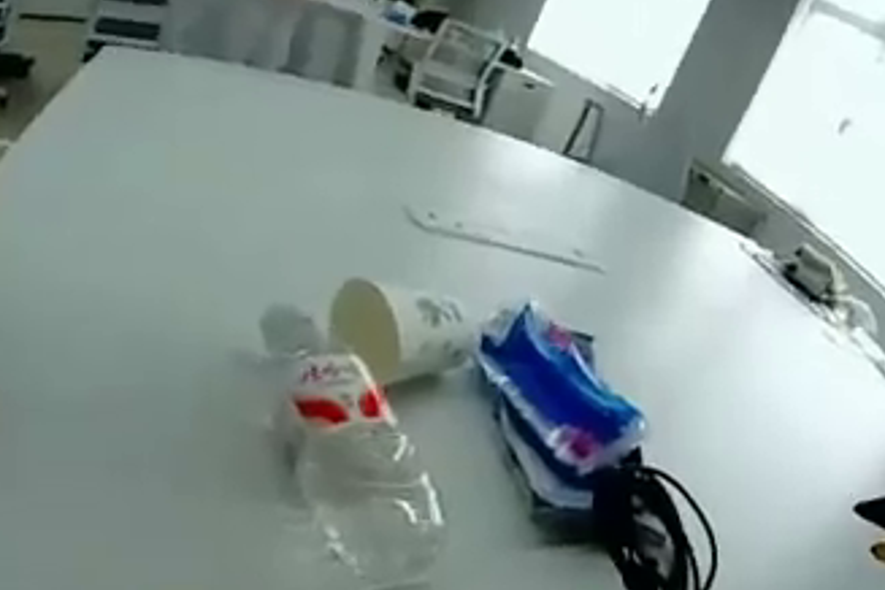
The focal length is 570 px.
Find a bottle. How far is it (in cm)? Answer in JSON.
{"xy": [366, 488], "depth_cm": 26.5}
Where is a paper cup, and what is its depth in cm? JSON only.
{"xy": [410, 334], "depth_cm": 34.0}
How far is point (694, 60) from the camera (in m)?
2.744
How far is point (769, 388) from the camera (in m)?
0.667
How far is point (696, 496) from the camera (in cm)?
41.1
